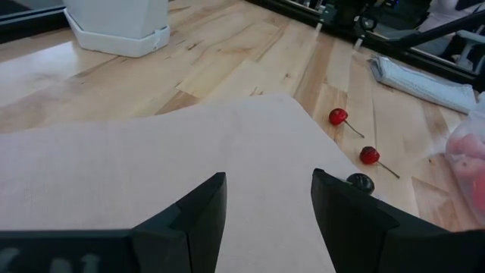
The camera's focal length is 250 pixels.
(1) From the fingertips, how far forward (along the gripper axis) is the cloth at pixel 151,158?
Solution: About 10.1cm
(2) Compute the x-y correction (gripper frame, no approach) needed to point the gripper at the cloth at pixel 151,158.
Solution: 9.3cm to the left, then 3.5cm down
